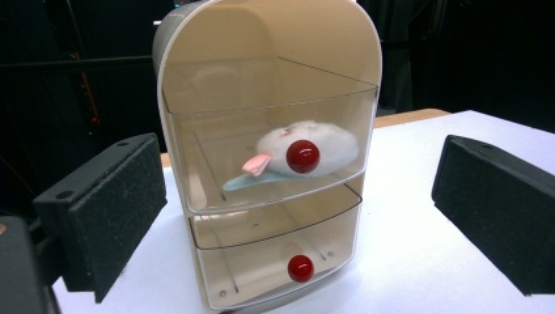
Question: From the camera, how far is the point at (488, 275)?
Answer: 0.241 m.

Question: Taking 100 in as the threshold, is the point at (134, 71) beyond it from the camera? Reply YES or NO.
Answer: NO.

